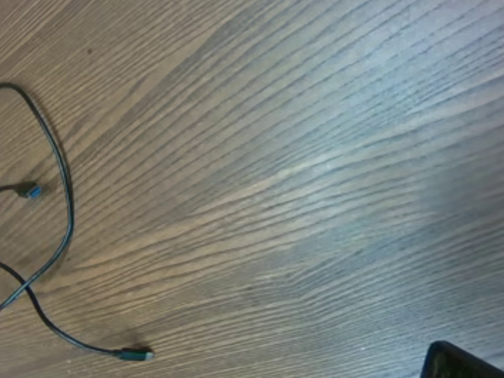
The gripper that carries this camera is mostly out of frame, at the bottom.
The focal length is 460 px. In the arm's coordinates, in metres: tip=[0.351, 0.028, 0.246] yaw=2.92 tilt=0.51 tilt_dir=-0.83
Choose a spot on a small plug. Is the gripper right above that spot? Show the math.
Small plug: at (132, 354)
Going straight down, the gripper lands at: (354, 196)
Error right in the image ~ -0.187 m
Error up in the image ~ -0.160 m
Image right, in the arm's axes = (cos(yaw), sin(yaw)) = (cos(2.92), sin(2.92)) = (-0.976, 0.220)
Image up, in the arm's axes = (-sin(yaw), cos(yaw)) = (-0.220, -0.976)
Move = error right * image right + error up * image up = -0.187 * (-0.976, 0.220) + (-0.160) * (-0.220, -0.976) = (0.218, 0.115) m
New position = tip + move = (0.351, 0.028) + (0.218, 0.115) = (0.569, 0.143) m
Length of the move = sqrt(0.218**2 + 0.115**2) = 0.246 m
Lined up (within 0.02 m)? 0.246 >= 0.02, so no
